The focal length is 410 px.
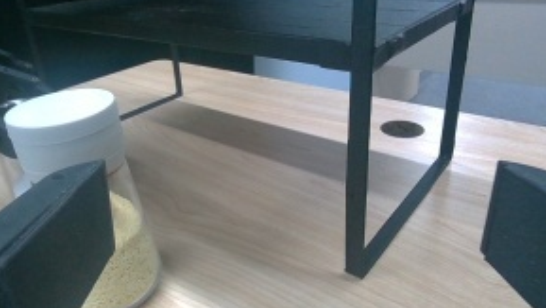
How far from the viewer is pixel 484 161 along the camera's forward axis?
1.369 feet

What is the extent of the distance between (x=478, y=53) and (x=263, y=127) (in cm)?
132.1

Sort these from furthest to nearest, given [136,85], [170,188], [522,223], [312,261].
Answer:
[136,85]
[170,188]
[312,261]
[522,223]

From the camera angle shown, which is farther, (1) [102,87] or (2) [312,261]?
(1) [102,87]

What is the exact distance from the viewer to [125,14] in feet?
1.27

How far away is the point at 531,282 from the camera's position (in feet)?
0.29

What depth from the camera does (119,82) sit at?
767mm

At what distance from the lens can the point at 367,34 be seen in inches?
7.83

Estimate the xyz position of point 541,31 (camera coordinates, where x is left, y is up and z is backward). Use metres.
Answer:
(-0.901, 0.414, -1.398)

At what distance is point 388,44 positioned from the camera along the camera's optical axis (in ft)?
0.71

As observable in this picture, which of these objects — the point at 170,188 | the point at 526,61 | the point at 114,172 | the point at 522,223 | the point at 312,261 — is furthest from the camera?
the point at 526,61

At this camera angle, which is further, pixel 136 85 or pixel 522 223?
pixel 136 85

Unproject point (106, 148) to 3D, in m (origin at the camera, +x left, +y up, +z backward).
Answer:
(0.085, 0.003, -0.206)

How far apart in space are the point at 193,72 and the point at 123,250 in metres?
0.61

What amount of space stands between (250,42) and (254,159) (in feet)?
0.65

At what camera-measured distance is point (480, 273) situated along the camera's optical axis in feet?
0.92

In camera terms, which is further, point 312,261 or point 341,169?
point 341,169

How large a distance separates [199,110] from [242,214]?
283 millimetres

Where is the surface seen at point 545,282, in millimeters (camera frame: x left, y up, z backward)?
(-55, -26, -84)

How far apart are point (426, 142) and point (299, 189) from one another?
171 millimetres

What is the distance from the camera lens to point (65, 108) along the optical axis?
20.3 centimetres

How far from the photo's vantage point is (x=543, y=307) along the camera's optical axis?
0.09 meters

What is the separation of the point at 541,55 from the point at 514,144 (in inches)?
48.24
